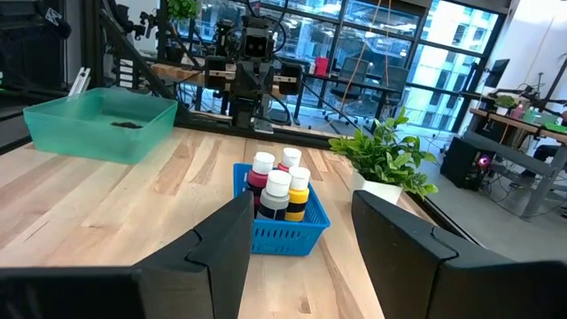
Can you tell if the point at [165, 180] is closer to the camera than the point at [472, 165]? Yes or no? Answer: Yes
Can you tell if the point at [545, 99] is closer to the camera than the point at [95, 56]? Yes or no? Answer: No
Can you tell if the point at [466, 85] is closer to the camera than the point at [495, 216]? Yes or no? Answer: No
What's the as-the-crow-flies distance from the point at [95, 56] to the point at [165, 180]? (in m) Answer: About 0.39 m
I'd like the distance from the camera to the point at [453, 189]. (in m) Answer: About 3.07 m
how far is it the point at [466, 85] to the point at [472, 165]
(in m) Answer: About 1.58 m
